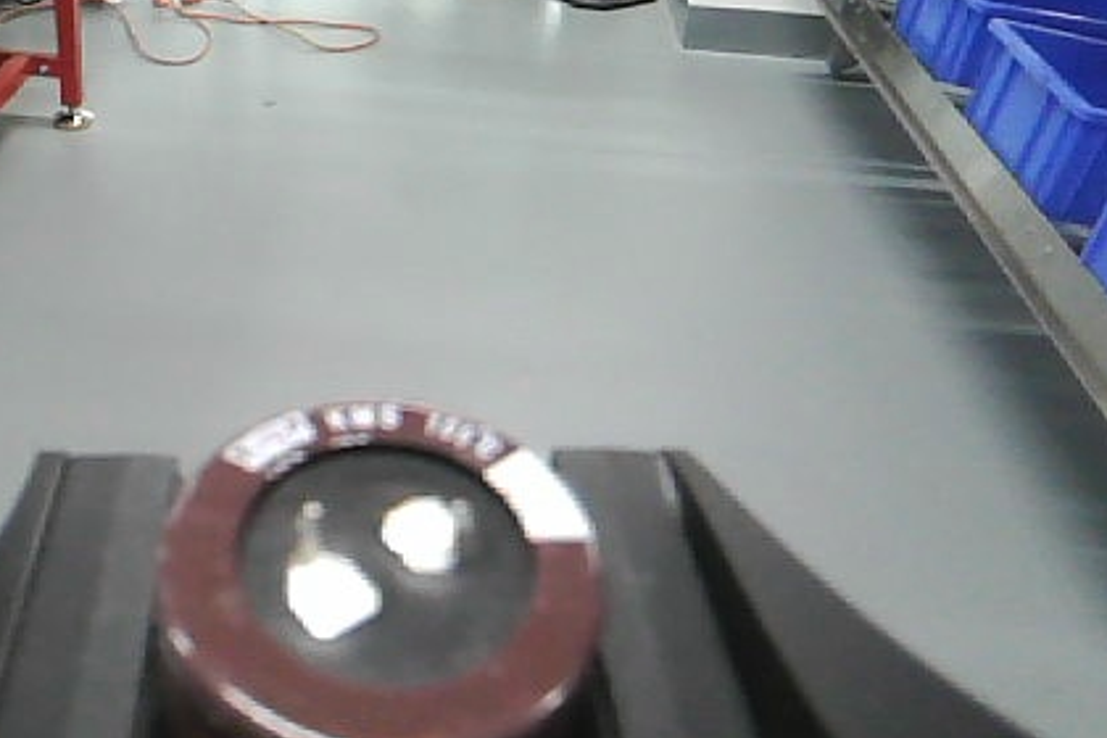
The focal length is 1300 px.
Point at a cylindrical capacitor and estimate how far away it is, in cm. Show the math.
Pixel: (380, 583)
Opposite edges: (162, 633), (596, 633)
Size in the image = 596 - 162 = 434 px
Actual size: about 2.9 cm
Depth = focal length * actual size / size in the image = 1300 * 2.9 / 434 = 8.7 cm
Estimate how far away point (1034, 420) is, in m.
1.878
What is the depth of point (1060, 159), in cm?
165.0
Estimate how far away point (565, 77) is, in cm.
283.9
